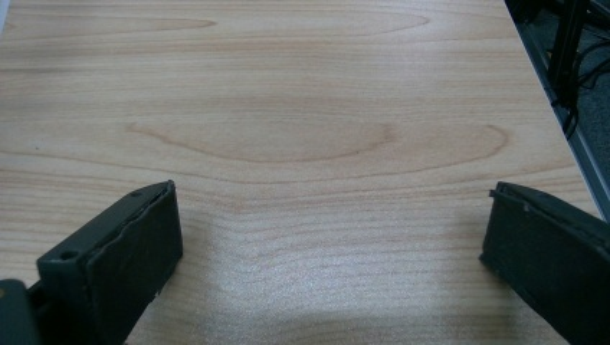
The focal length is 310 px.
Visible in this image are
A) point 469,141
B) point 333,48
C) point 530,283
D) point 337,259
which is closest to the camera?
point 530,283

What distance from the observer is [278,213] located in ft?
0.334

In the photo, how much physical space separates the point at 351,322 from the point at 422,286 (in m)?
0.024

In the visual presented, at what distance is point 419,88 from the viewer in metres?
0.126

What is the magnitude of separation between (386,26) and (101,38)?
12.9 centimetres

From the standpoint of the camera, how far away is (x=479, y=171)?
11.0 centimetres

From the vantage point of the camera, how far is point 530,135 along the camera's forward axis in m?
0.117

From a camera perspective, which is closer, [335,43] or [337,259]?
[337,259]

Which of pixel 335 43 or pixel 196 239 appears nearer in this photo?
pixel 196 239

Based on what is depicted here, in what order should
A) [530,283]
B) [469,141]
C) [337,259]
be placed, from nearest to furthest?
[530,283]
[337,259]
[469,141]

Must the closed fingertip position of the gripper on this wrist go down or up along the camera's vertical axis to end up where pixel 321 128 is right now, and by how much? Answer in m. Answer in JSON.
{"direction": "up", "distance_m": 0.023}

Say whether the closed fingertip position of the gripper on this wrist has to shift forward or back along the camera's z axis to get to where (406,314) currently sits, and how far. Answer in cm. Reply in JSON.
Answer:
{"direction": "back", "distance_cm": 2.4}

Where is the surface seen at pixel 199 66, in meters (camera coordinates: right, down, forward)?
(-0.044, -0.044, 0.131)

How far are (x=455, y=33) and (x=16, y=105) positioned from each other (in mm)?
186

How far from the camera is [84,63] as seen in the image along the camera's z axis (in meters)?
0.132

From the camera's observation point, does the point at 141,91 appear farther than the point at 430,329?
Yes

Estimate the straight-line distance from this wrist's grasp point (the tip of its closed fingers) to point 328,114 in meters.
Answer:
0.030

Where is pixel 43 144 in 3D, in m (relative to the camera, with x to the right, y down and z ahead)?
(-0.096, -0.010, 0.114)

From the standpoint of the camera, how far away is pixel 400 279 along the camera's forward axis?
9.3 cm

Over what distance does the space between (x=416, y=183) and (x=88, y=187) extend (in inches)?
4.41

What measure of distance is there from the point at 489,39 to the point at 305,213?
0.117 m

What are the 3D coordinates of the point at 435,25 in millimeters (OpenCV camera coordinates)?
(60, -68, 144)

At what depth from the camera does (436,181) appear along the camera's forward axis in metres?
0.108

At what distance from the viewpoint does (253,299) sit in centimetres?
9.0

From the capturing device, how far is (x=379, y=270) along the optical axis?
9.4 cm

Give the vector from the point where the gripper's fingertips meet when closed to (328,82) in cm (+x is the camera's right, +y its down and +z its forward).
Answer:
(0.1, -4.3, 1.5)

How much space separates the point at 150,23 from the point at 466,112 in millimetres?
143
